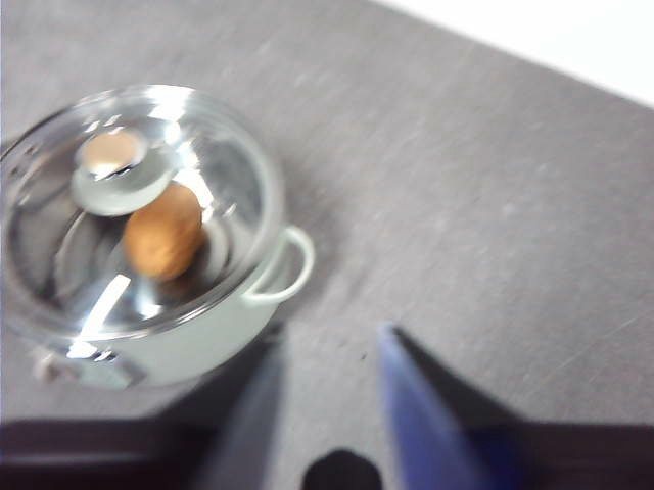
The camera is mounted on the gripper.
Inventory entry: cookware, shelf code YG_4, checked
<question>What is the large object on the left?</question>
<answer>It is a pale pot with a clear lid.</answer>
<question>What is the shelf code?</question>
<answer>YG_4</answer>
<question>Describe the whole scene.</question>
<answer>A pale pot with a see-through lid sits on a grey, speckled surface, with a rounded orange-brown object visible through the lid. Blurry dark and bluish gripper parts show along the bottom edge. A bright white area fills the top right corner.</answer>
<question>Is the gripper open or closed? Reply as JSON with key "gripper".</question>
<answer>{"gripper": "open"}</answer>
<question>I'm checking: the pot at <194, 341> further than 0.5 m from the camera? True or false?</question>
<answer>False.</answer>
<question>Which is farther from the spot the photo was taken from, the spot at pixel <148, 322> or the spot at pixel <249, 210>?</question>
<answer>The spot at pixel <249, 210>.</answer>
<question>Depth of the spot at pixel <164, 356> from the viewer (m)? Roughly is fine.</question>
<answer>Approx. 0.36 m.</answer>
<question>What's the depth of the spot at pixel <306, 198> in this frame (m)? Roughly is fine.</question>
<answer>Approx. 0.55 m.</answer>
